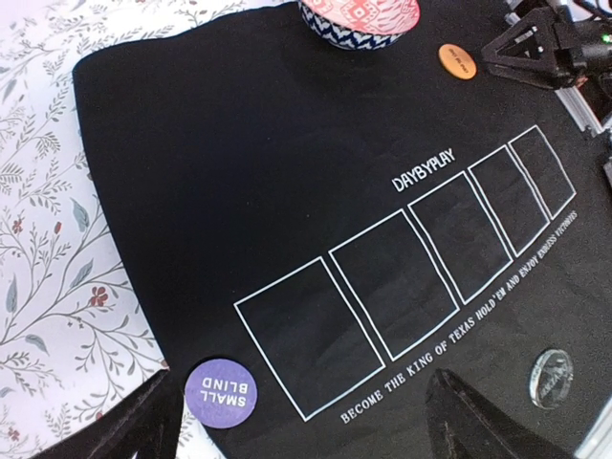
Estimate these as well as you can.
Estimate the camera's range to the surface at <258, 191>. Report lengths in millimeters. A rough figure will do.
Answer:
The depth is 237 mm.
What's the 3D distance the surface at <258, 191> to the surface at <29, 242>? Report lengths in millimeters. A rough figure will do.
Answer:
It comes to 200 mm.
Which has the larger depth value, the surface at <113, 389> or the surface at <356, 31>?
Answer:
The surface at <356, 31> lies farther out.
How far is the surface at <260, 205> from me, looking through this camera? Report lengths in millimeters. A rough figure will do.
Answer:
Close to 234 mm.
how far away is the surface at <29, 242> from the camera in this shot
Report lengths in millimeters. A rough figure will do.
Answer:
203 mm from the camera.
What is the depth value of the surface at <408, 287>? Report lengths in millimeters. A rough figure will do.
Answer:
It's 236 mm away.
